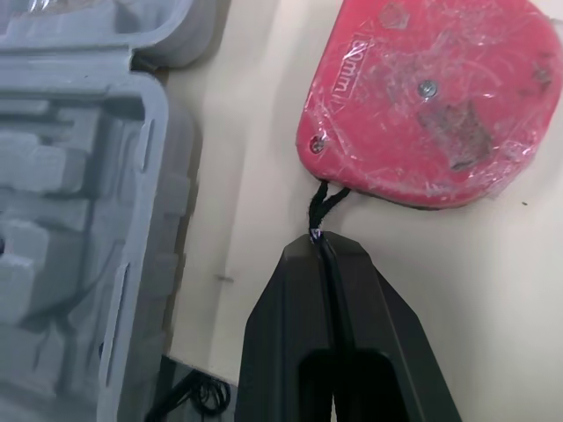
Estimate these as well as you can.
I need to know which of the spot at x=126, y=152 and the red tape measure at x=431, y=115 is farther from the camera. Use a full sentence.
Answer:
In this photo, of the spot at x=126, y=152 and the red tape measure at x=431, y=115, the more distant one is the spot at x=126, y=152.
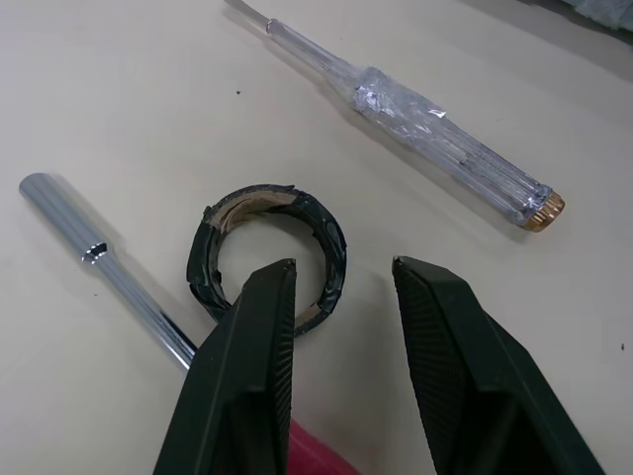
I need to know which of the spot at x=347, y=123 and the tape roll at x=331, y=242 is farther from the camera. Use a full sentence.
Answer:
In this photo, of the spot at x=347, y=123 and the tape roll at x=331, y=242, the more distant one is the spot at x=347, y=123.
